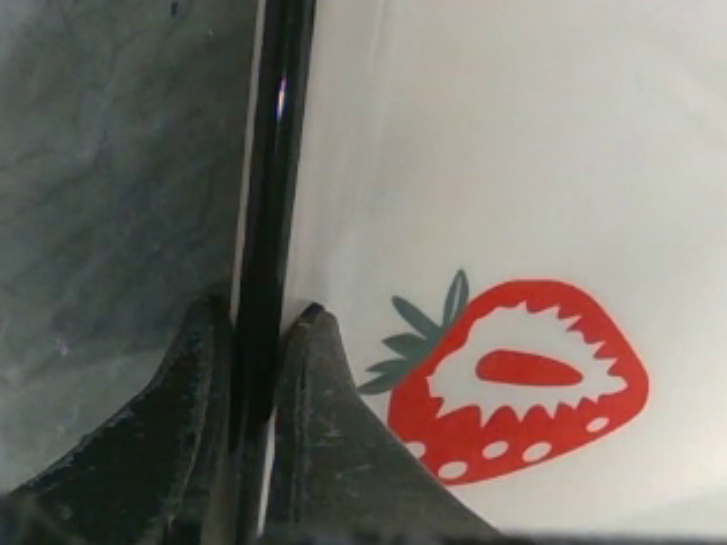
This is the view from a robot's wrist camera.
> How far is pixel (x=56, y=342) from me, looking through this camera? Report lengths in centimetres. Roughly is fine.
14 centimeters
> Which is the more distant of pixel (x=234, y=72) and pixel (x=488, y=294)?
pixel (x=488, y=294)
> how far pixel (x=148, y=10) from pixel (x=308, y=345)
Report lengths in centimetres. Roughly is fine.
5 centimeters
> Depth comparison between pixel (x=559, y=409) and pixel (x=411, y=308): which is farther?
pixel (x=559, y=409)
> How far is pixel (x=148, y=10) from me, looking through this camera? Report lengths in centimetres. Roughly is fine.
12 centimeters
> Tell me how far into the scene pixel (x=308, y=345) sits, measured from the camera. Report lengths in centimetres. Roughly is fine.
12 centimeters
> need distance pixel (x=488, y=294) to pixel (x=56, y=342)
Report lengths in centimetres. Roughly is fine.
7 centimeters
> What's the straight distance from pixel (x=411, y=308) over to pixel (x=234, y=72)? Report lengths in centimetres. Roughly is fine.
5 centimeters
